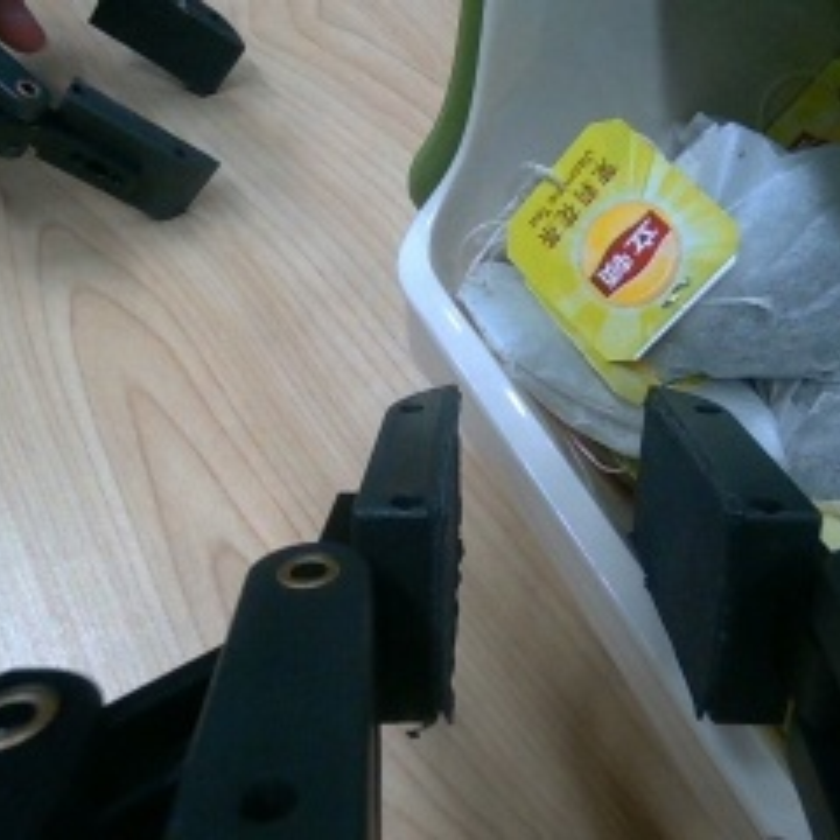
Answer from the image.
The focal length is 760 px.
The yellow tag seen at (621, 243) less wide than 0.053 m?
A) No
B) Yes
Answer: B)
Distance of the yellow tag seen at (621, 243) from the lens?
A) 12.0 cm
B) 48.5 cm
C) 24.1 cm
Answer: A)
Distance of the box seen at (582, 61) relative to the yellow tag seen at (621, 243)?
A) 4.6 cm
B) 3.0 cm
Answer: B)
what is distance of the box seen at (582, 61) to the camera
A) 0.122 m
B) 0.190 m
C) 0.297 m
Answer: A)
